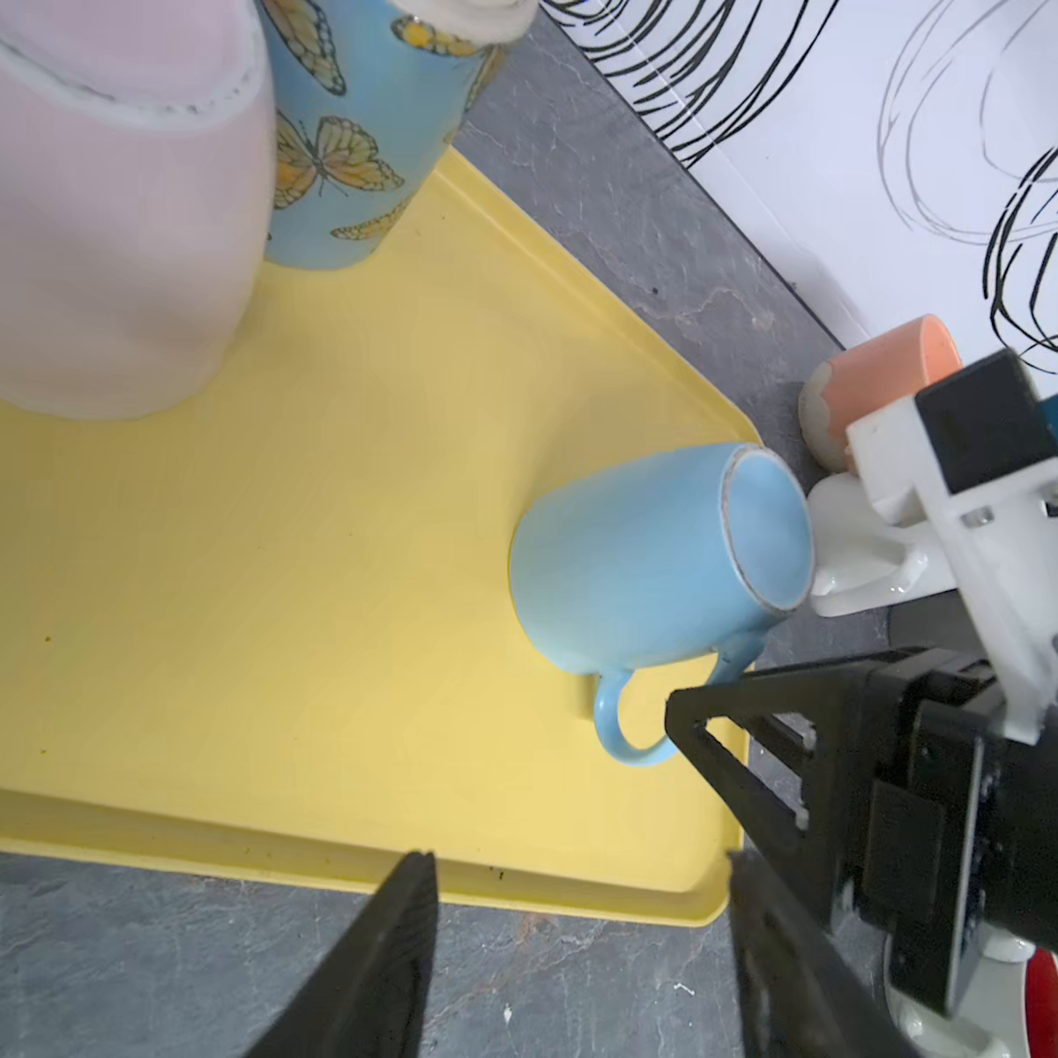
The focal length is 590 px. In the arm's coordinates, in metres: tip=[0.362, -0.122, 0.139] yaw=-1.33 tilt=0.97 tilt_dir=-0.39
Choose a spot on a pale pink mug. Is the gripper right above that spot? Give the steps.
Pale pink mug: at (37, 231)
Spot straight below the gripper: (311, 796)
Error right in the picture: about -0.083 m
Error up in the picture: about 0.106 m
Picture right, in the arm's axes = (cos(yaw), sin(yaw)) = (cos(-1.33), sin(-1.33)) = (0.238, -0.971)
Picture up, in the arm's axes = (-sin(yaw), cos(yaw)) = (0.971, 0.238)
Move = error right * picture right + error up * picture up = -0.083 * (0.238, -0.971) + 0.106 * (0.971, 0.238) = (0.083, 0.106) m
New position = tip + move = (0.362, -0.122) + (0.083, 0.106) = (0.445, -0.016) m
Length of the move = sqrt(0.083^2 + 0.106^2) = 0.135 m
Lined up (within 0.02 m)? 0.135 >= 0.02, so no
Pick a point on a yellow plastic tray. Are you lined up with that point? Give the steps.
Yellow plastic tray: at (112, 640)
Spot straight below the gripper: (311, 796)
Error right in the picture: about -0.057 m
Error up in the picture: about 0.043 m
Picture right, in the arm's axes = (cos(yaw), sin(yaw)) = (cos(-1.33), sin(-1.33)) = (0.238, -0.971)
Picture up, in the arm's axes = (-sin(yaw), cos(yaw)) = (0.971, 0.238)
Move = error right * picture right + error up * picture up = -0.057 * (0.238, -0.971) + 0.043 * (0.971, 0.238) = (0.028, 0.066) m
New position = tip + move = (0.362, -0.122) + (0.028, 0.066) = (0.390, -0.056) m
Length of the move = sqrt(0.028^2 + 0.066^2) = 0.072 m
Lined up (within 0.02 m)? 0.072 >= 0.02, so no
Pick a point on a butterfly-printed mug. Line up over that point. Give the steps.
Butterfly-printed mug: at (338, 156)
Spot straight below the gripper: (311, 796)
Error right in the picture: about -0.030 m, after correcting for the viewing angle (in raw pixels, the point is right of the landing spot)
Error up in the picture: about 0.169 m
Picture right, in the arm's axes = (cos(yaw), sin(yaw)) = (cos(-1.33), sin(-1.33)) = (0.238, -0.971)
Picture up, in the arm's axes = (-sin(yaw), cos(yaw)) = (0.971, 0.238)
Move = error right * picture right + error up * picture up = -0.030 * (0.238, -0.971) + 0.169 * (0.971, 0.238) = (0.157, 0.069) m
New position = tip + move = (0.362, -0.122) + (0.157, 0.069) = (0.519, -0.053) m
Length of the move = sqrt(0.157^2 + 0.069^2) = 0.171 m
Lined up before moving (within 0.02 m)? 0.171 >= 0.02, so no
